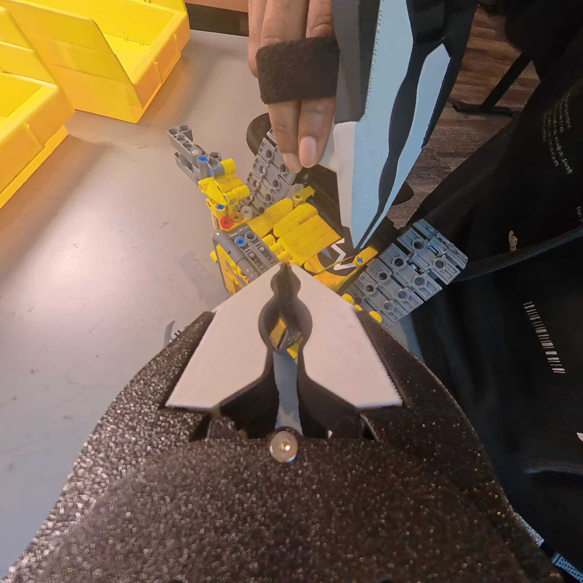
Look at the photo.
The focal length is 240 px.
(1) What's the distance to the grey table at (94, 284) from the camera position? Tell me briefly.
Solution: Looks like 22.7 cm.
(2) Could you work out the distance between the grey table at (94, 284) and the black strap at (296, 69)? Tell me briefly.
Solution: Roughly 23.7 cm in a straight line.
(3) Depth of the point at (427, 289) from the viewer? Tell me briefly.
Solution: Roughly 14.3 cm.
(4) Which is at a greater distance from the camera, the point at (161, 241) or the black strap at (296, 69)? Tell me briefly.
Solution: The point at (161, 241), I'd say.
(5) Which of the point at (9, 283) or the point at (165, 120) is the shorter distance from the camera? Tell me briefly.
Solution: The closer one is the point at (9, 283).
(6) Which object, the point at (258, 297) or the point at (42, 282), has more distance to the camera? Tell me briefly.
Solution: The point at (42, 282), I'd say.
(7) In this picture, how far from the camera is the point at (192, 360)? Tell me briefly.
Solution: It's 7.6 cm away.
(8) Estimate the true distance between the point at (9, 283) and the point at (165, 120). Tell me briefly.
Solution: Approximately 26.6 cm.
